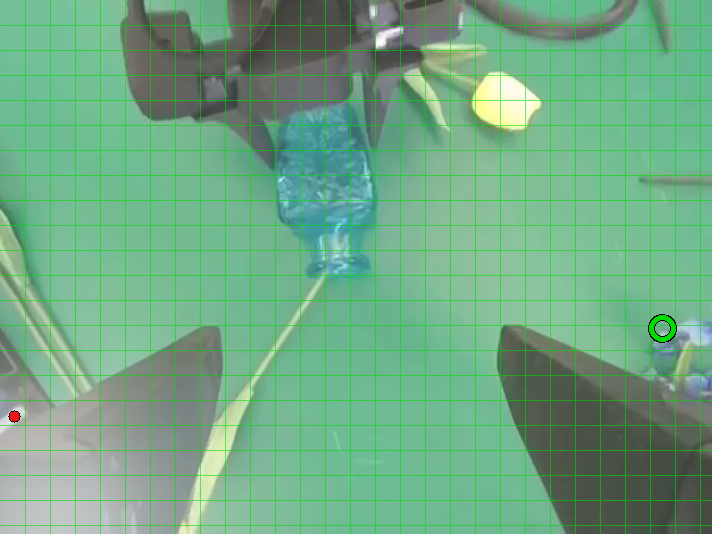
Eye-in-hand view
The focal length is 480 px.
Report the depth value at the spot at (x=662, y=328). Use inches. 14.9 inches
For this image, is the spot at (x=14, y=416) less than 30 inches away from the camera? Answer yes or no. Yes
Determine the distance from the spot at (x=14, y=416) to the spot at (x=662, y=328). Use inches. 21.0 inches
